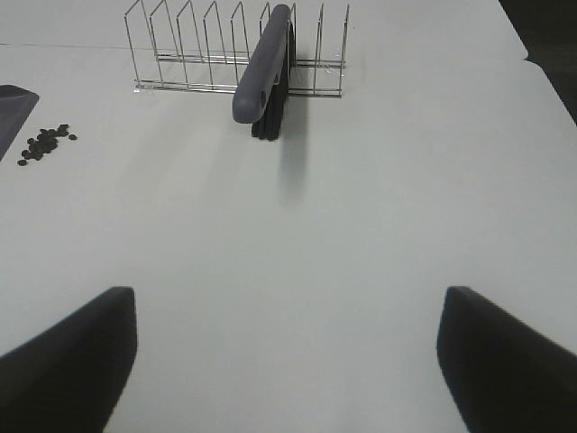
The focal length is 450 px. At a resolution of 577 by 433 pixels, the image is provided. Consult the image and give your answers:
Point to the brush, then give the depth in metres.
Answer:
(261, 78), 0.438 metres

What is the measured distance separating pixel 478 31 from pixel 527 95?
198 mm

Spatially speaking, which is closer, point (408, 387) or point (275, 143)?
point (408, 387)

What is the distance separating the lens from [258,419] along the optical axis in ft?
1.11

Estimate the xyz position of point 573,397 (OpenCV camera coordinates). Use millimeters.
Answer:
(44, 30, 70)

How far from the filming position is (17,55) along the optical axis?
72.7cm

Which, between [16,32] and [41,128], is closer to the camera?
[41,128]

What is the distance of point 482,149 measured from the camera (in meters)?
0.55

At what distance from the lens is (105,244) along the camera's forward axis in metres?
0.46

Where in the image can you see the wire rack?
[190, 50]

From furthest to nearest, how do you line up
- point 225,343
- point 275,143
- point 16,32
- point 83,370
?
point 16,32
point 275,143
point 225,343
point 83,370

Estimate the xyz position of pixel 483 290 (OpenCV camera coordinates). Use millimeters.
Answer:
(177, 82, 413)

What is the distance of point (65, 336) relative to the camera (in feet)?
0.29

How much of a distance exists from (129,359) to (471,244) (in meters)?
0.40

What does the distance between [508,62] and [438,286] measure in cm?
44.8

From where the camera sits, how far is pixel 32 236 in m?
0.46

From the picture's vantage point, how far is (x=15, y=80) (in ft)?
2.21

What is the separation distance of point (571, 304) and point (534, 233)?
8.1 centimetres

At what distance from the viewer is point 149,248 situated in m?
0.45
